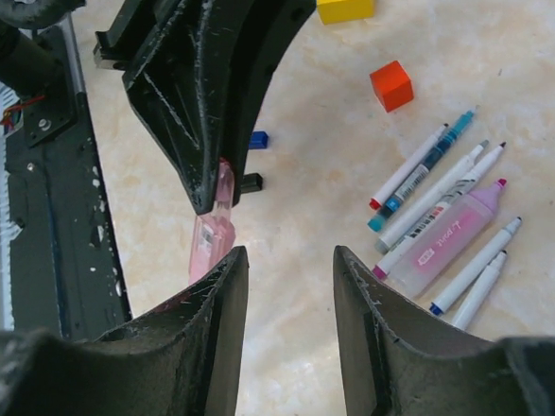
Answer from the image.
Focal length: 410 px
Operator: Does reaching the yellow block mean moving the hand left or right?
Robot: The answer is right.
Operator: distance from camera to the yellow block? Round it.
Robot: Maybe 15 inches.
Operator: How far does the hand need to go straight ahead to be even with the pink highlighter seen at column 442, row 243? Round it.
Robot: Something like 3 inches.
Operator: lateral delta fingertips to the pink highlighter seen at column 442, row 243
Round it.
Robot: Should be 4 inches to the right.
